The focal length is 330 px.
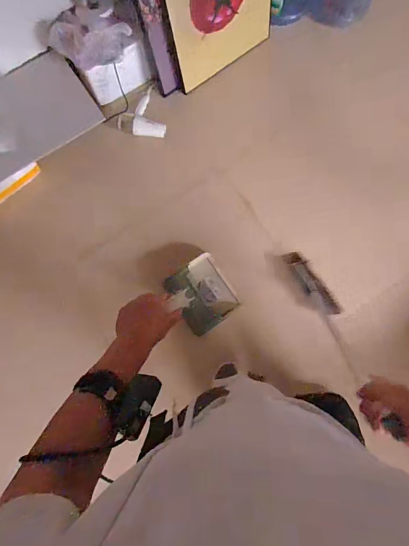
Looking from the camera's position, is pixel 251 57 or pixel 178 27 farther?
pixel 251 57

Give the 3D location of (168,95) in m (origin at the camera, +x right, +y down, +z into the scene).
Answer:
(-0.167, -0.830, 1.539)

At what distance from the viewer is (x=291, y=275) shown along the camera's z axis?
1403 millimetres

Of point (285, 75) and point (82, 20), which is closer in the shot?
point (82, 20)

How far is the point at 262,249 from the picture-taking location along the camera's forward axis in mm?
1528

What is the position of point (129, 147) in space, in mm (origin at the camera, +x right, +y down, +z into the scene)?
(-345, -583, 1523)

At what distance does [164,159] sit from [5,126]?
2.193 ft

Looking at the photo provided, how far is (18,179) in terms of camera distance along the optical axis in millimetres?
1376

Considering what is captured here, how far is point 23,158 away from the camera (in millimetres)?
1355

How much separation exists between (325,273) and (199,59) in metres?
1.07

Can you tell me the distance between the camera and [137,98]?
1.48m

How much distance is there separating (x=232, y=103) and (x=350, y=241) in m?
0.88

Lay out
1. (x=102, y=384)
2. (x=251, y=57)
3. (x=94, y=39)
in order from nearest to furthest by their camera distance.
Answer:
(x=102, y=384)
(x=94, y=39)
(x=251, y=57)

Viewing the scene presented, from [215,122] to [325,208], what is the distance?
0.71m

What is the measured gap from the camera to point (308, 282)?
53.15 inches

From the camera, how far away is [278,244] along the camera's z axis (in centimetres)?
147.8

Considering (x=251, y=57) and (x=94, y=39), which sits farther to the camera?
(x=251, y=57)

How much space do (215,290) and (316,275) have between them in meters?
0.41

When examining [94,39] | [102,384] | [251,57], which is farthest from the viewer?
[251,57]

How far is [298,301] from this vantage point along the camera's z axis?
4.573 ft

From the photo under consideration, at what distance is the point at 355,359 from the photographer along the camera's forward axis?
1.31 meters

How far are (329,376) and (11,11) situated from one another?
198.6 cm

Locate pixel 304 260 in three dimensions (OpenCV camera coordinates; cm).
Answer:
(41.4, -5.4, 138.7)
